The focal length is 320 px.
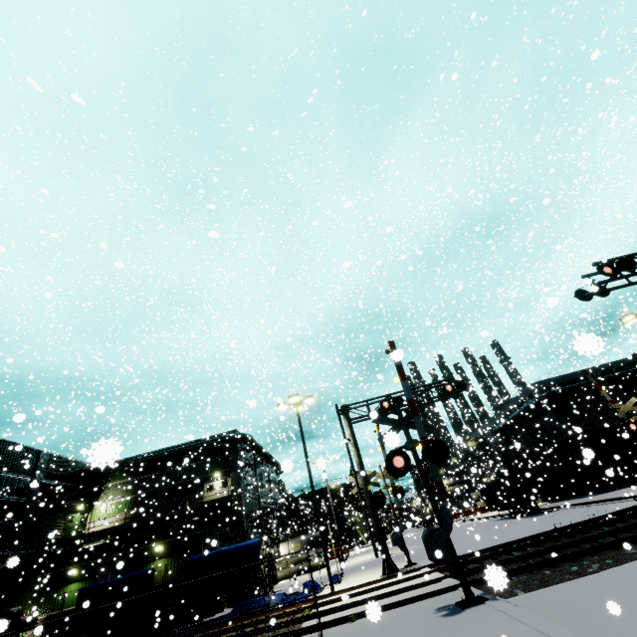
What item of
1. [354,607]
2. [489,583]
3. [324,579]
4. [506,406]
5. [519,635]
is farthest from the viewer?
[506,406]

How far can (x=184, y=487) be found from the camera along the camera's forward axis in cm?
3438

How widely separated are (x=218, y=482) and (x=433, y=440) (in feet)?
104

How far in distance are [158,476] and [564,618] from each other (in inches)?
1506

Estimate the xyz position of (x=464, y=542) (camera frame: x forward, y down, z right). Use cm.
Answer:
(2361, 1664, 1081)

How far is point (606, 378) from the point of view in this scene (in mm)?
32781

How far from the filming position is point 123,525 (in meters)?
30.0

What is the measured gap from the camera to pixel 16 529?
82.7ft

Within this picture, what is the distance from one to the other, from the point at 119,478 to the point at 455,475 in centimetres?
7291

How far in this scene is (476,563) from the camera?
1370cm

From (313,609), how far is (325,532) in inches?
2481

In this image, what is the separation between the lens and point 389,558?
52.7 ft

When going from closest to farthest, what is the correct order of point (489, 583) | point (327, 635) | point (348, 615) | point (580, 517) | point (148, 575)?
point (489, 583), point (327, 635), point (348, 615), point (148, 575), point (580, 517)

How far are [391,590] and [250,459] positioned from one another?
33.0 meters

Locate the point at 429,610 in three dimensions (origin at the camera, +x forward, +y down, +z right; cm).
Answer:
(820, 752, 286)

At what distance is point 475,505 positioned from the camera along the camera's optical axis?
211 ft

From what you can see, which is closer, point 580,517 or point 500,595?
point 500,595

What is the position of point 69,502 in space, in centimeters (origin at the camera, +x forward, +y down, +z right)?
(3181, 1834, -2490)

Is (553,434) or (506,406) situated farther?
(506,406)

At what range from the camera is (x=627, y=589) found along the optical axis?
682cm

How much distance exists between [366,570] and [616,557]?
1601cm

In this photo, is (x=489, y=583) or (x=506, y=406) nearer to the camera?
(x=489, y=583)

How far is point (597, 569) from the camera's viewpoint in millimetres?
8594
